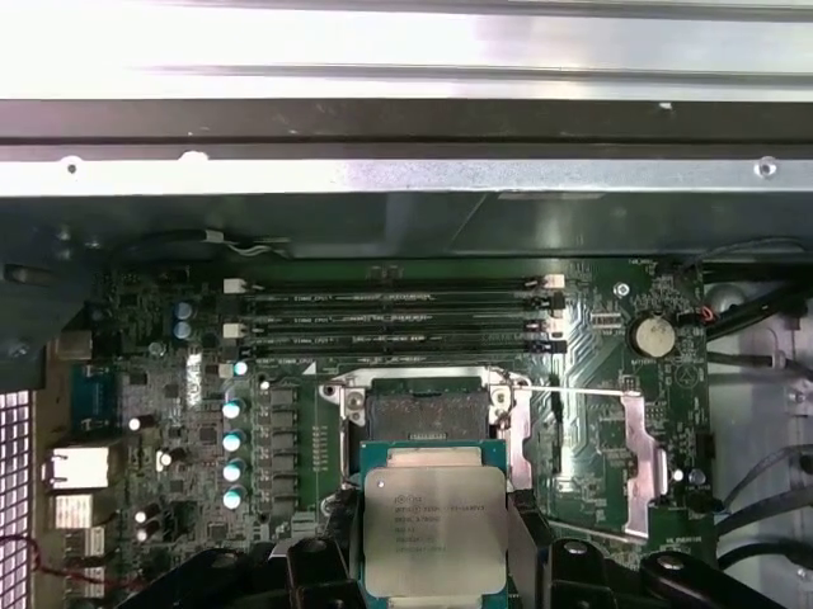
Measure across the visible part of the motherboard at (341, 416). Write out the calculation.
True size: about 30.4 cm
Edges: (74, 424), (708, 406)
Size in pixels = sqrt((708 - 74)^2 + (424 - 406)^2) = 634 px
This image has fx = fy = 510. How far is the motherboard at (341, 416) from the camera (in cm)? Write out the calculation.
Distance = focal length * true size / size in pixels = 510 * 30.4 / 634 = 24.5 cm
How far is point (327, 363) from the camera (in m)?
0.243
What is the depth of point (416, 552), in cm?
15.0
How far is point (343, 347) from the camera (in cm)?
24.3
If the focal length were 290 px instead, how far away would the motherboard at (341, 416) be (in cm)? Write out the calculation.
Distance = focal length * true size / size in pixels = 290 * 30.4 / 634 = 13.9 cm
